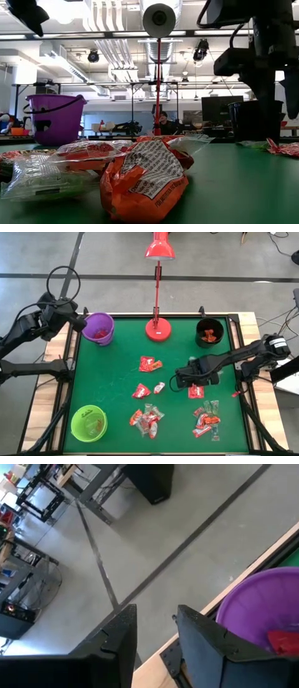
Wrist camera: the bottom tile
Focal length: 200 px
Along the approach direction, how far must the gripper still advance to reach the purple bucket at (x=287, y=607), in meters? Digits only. 0.182
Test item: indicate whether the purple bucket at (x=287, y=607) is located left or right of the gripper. right
